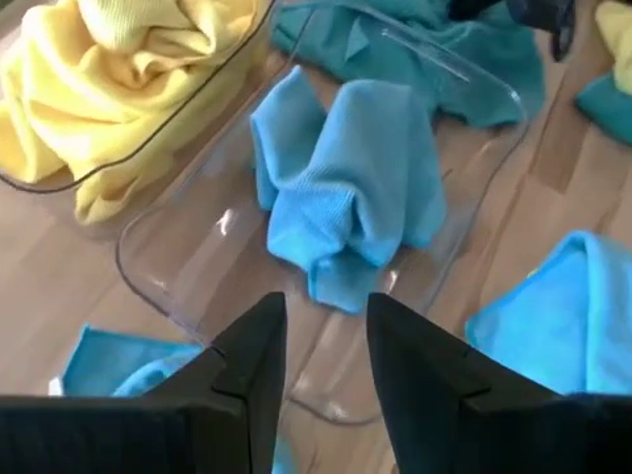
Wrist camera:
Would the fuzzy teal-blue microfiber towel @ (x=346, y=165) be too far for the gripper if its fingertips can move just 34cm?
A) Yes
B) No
B
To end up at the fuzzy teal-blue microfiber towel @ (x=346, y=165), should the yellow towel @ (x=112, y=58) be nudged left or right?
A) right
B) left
A
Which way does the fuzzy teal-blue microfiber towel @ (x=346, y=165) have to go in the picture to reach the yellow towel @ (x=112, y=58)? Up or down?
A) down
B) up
B
